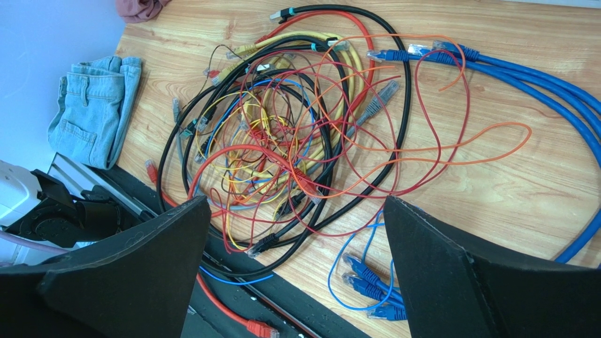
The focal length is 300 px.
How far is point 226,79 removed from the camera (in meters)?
0.420

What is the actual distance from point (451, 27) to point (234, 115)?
29.0 centimetres

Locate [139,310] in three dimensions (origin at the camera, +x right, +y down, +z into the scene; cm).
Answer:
(-4.5, 4.0, 8.5)

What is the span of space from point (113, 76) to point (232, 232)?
39.0 centimetres

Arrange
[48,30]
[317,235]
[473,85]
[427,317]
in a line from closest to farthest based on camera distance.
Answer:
[427,317] → [473,85] → [317,235] → [48,30]

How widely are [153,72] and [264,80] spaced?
11.38 inches

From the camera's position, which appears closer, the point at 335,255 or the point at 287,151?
the point at 335,255

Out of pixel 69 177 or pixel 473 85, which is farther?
pixel 69 177

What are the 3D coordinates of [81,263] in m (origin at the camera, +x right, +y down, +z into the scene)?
(-0.049, 0.022, 0.068)

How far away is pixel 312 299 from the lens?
0.327m

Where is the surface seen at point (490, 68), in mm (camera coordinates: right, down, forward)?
(180, -92, 279)

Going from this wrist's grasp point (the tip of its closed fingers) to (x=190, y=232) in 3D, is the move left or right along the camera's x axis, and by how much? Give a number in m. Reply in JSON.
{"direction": "left", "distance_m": 0.043}

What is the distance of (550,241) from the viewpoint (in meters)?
0.239

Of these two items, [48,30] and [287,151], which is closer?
[287,151]

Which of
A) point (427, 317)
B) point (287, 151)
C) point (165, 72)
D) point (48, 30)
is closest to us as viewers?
point (427, 317)

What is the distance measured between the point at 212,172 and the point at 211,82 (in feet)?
0.425

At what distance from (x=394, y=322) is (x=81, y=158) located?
0.616 metres

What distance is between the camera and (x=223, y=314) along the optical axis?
373 millimetres

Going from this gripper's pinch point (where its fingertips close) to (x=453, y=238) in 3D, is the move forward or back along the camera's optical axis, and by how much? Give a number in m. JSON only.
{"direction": "back", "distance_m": 0.060}

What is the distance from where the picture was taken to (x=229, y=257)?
394mm

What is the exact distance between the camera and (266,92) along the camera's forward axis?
1.327 feet

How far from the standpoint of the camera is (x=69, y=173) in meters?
0.634

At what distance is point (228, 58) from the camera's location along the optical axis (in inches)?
16.81

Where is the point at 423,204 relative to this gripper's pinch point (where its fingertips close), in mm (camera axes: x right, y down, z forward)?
(123, 18, 141)

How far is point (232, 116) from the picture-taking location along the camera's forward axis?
44.1 centimetres

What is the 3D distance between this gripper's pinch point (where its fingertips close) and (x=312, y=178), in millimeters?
203

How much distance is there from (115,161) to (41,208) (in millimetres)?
184
